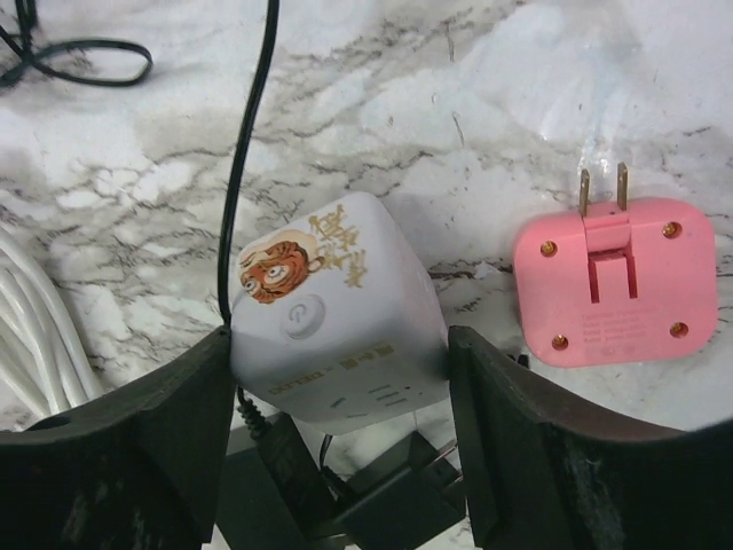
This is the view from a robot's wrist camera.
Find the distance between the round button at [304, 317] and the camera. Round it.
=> 12 cm
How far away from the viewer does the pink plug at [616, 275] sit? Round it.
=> 16 cm
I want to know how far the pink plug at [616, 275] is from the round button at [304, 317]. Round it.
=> 11 cm
